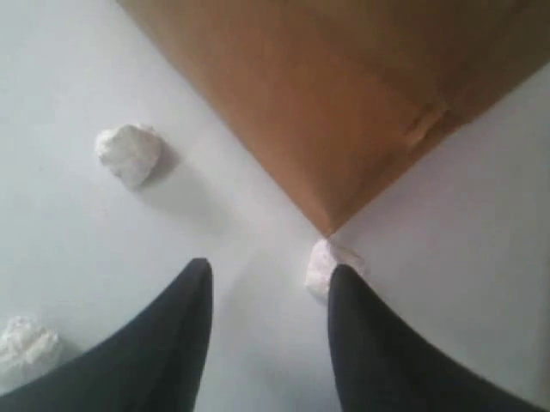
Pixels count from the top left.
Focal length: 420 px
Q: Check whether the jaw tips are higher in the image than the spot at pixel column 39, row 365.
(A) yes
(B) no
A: (A) yes
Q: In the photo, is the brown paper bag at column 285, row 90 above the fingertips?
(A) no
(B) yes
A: (B) yes
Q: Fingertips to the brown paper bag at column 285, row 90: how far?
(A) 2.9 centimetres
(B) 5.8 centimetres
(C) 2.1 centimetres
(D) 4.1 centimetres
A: (B) 5.8 centimetres
